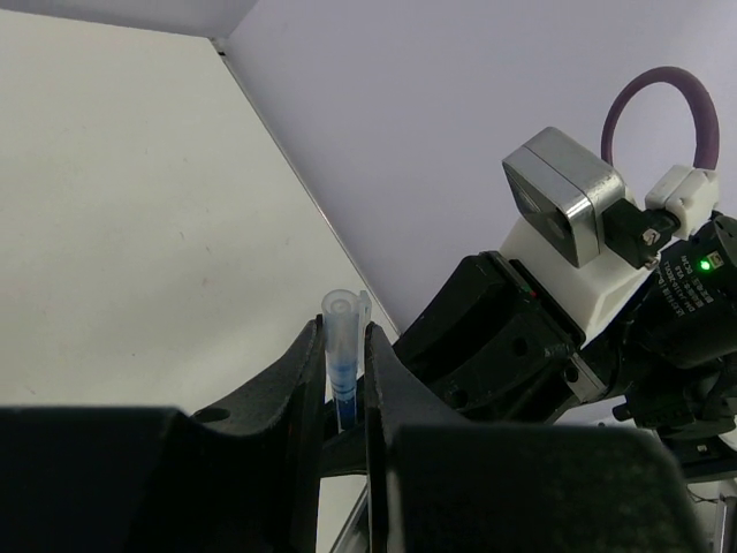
> Distance to the point at (161,229) exceeds distance to the point at (109,353) by how much? A rough figure will do. Reply in plain English.
Taking the point at (109,353) as the reference, the point at (161,229) is farther away by 0.10 m.
> Distance to the point at (647,108) exceeds distance to the point at (722,310) by how much? A rough figure will do. Reply in plain English.
Taking the point at (722,310) as the reference, the point at (647,108) is farther away by 0.42 m.
> Distance to the point at (526,59) exceeds distance to the point at (602,227) by how much? A rough figure will do. Reply in plain English.
Taking the point at (602,227) as the reference, the point at (526,59) is farther away by 0.48 m.
> Tell me how far it is between the point at (602,227) and the point at (526,59). A rough figure will do. Reply in plain English.
The distance of the point at (602,227) from the point at (526,59) is about 0.58 m.
> What distance separates the point at (539,269) from the camera? A rough figure will do. Reply in plain English.
The depth at the point at (539,269) is 0.20 m.
> Based on this photo, what's the distance between the point at (539,269) and the point at (161,229)? A rough figure will do. Reply in plain English.
The distance of the point at (539,269) from the point at (161,229) is about 0.45 m.
